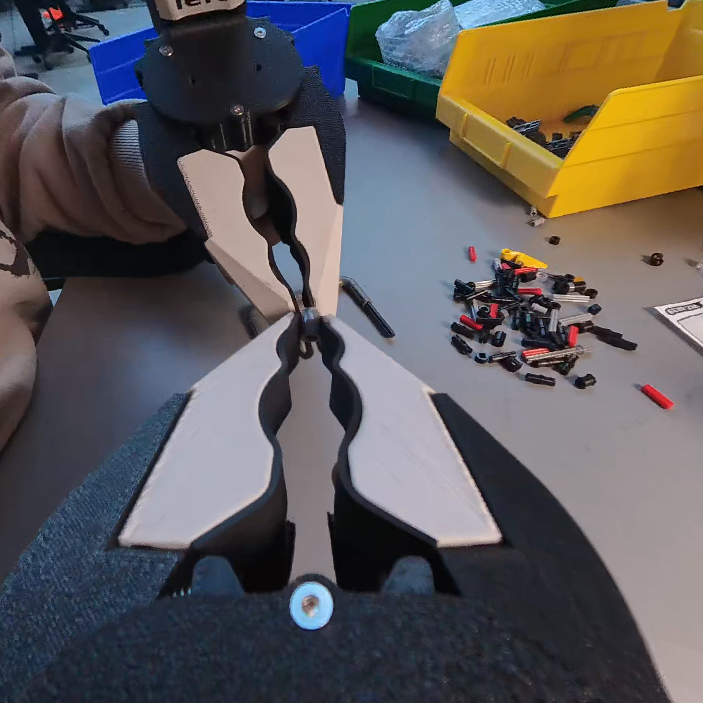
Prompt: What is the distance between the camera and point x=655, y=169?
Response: That's 35.4 centimetres.

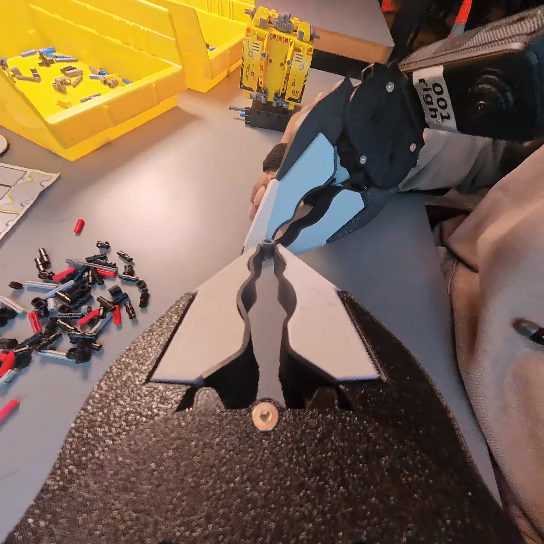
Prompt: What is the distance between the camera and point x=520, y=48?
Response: That's 8.2 centimetres.

